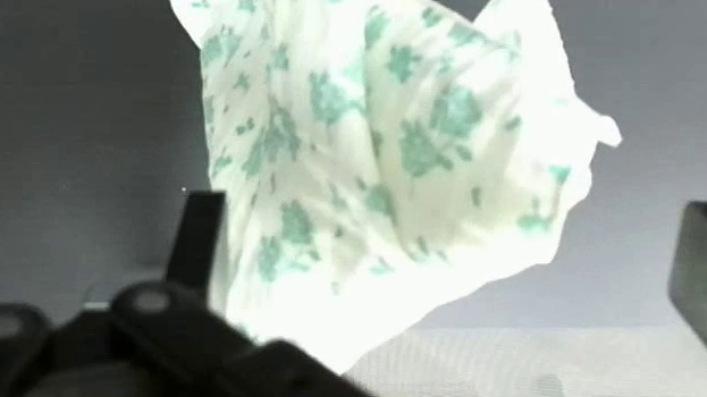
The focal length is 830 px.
In camera coordinates, the spot at (196, 209) has a depth of 5.7 inches.
The range from the camera to the spot at (33, 175) is 17.4 inches.
In this photo, of the spot at (305, 25) and the spot at (671, 193), the more distant one is the spot at (671, 193).
The estimated depth of the spot at (192, 245) from the camera is 5.2 inches.
The depth at the spot at (443, 151) is 7.2 inches.
The spot at (474, 295) has a depth from the camera of 21.2 inches.
Measured point to point, the spot at (474, 295) and the spot at (671, 193) are 5.2 inches apart.
The straight-line distance between the spot at (443, 151) and the spot at (196, 209) is 2.4 inches.
